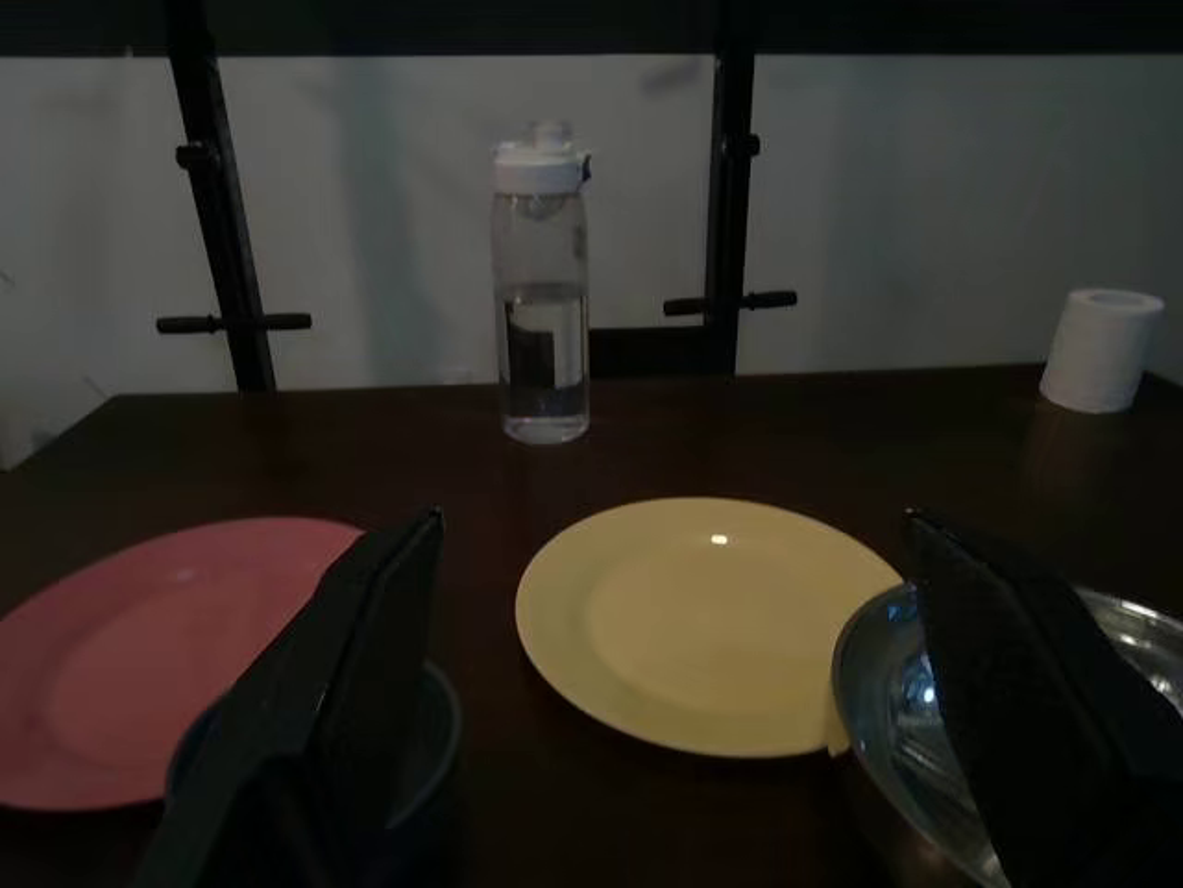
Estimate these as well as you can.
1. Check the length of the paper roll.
4.1 in.
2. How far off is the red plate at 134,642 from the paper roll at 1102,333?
28.6 in.
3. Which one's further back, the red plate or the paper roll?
The paper roll.
